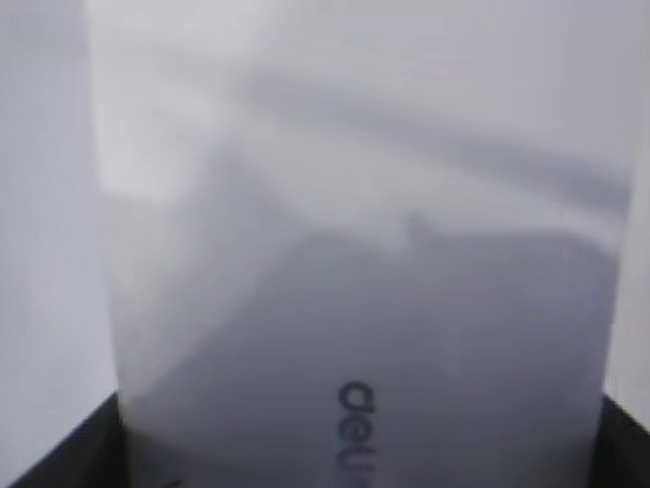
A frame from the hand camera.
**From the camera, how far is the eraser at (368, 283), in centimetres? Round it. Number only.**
9

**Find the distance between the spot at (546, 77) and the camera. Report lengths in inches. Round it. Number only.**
3

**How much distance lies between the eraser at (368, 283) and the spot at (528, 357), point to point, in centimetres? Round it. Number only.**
2

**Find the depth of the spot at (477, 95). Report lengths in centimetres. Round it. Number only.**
9

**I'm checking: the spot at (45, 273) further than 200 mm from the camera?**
Yep

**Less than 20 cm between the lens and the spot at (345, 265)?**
Yep

